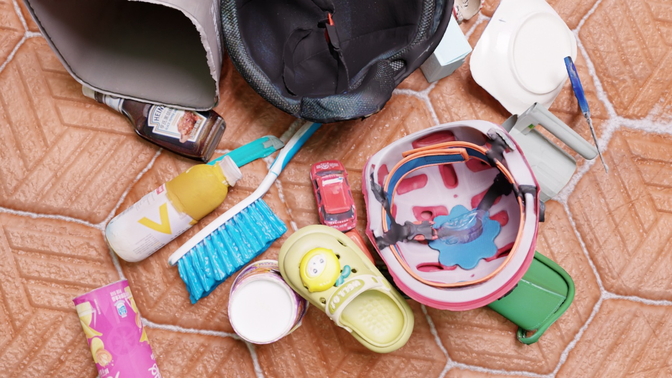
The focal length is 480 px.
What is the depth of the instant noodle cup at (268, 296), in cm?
62.8
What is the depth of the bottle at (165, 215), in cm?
64.3
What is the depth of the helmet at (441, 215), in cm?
60.7
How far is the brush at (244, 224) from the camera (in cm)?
66.4
